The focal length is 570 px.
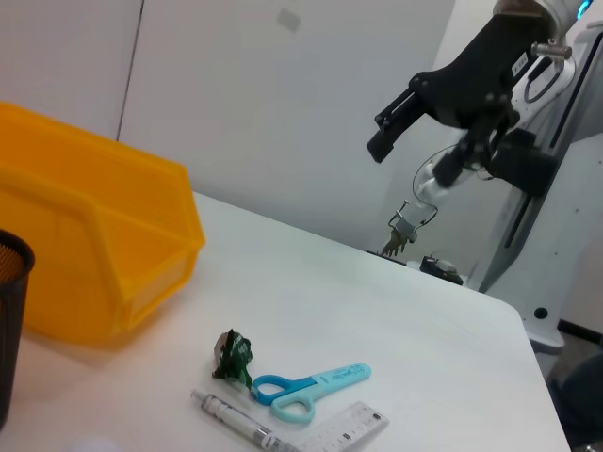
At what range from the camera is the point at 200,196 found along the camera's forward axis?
80.8cm

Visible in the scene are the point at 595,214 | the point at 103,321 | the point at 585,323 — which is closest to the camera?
the point at 103,321

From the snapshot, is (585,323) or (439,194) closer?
(439,194)

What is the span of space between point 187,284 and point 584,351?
2.423 meters

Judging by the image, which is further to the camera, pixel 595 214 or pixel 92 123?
pixel 595 214

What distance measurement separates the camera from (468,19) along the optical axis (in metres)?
2.193

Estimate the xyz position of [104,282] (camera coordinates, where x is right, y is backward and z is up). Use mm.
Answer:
(-128, -385, -36)

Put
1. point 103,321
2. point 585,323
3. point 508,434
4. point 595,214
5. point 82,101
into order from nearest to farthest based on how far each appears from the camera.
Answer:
point 103,321 → point 508,434 → point 82,101 → point 595,214 → point 585,323

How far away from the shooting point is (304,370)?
18.81 inches

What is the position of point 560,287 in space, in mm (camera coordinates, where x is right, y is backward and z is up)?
(870, -1904, -194)

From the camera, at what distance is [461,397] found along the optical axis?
511 mm

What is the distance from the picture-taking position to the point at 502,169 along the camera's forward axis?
1.852m

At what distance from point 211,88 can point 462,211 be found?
1662mm

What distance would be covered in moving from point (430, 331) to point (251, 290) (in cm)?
19.8

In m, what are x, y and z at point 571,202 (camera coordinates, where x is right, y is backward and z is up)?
(0.857, -1.799, 0.080)

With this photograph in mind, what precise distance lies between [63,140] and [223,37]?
35.1 centimetres

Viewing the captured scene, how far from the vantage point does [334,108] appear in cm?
80.5

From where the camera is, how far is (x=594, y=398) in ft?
4.026

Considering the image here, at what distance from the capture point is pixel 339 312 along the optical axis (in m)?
0.595

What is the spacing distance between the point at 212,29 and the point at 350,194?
0.300 m

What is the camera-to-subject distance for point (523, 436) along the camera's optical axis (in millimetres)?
483

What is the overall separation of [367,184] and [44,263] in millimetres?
530

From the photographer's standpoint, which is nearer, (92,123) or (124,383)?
(124,383)
